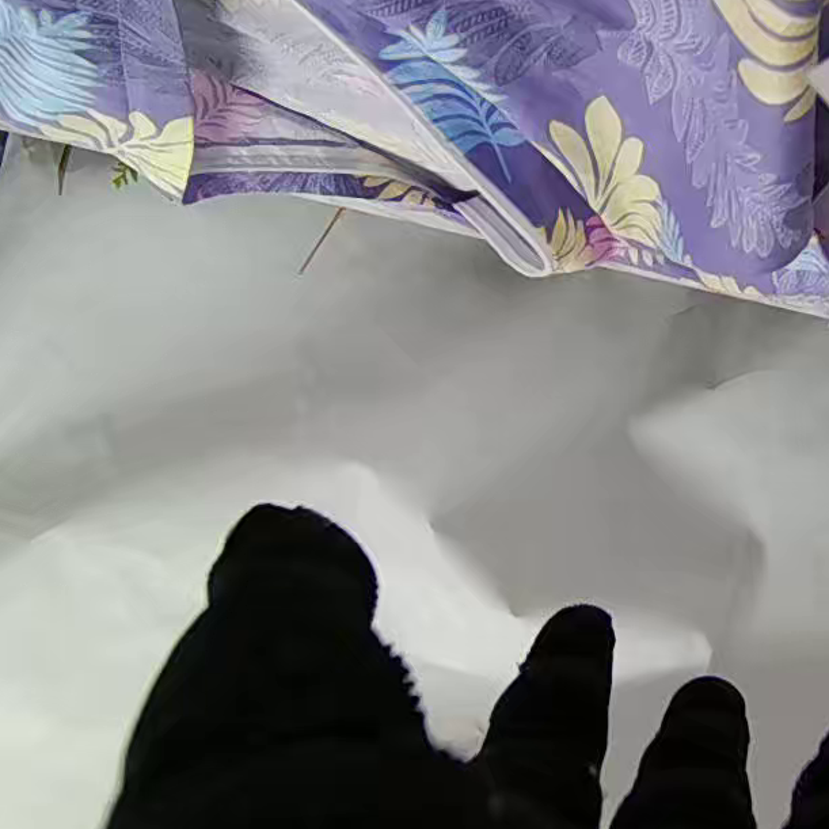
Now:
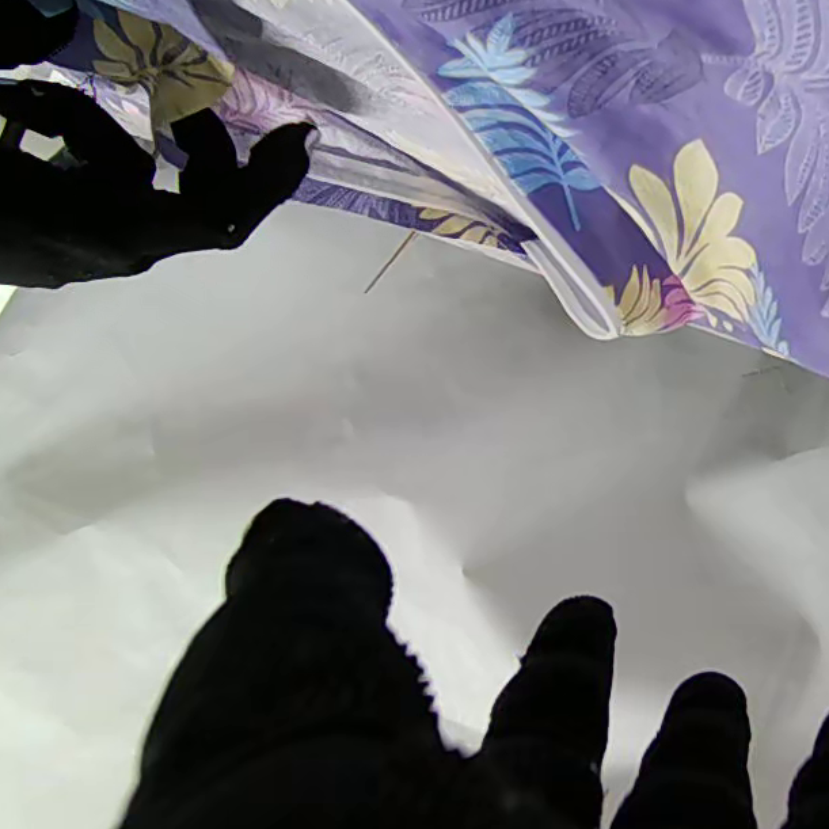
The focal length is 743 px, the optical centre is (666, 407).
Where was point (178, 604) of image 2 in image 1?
[160, 595]
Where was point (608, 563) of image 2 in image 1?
[567, 505]
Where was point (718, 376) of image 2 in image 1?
[647, 319]
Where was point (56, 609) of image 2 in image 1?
[32, 613]
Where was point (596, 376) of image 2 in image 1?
[534, 330]
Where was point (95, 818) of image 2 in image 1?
[102, 805]
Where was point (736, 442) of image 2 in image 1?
[671, 378]
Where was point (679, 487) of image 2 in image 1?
[621, 425]
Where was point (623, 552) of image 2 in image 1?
[578, 493]
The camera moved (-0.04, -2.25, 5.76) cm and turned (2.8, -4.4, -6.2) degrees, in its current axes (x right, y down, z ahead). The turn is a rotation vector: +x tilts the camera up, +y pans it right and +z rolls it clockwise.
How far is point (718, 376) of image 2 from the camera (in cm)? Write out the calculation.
Match in image 1: (647, 319)
Lens distortion: small
Without the rotation = (647, 319) rotated by (-2.8, 4.4, 6.2) degrees = (712, 357)
Parallax in y = 357 - 376 = -19 px
Pixels from centre = 357 - 407 = -50 px
Depth = (focal length × move down - pixels from centre × move ahead) / parallax = (743 × (-2.25) - (-50) × 5.76) / (-19) = (-1671.75 - (-288)) / (-19) = -1383.75 / (-19) = 72.8 cm
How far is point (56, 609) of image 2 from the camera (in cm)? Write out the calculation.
Match in image 1: (32, 613)
Lens distortion: too large to triangulate
Depth by eye ≈ 75.7 cm
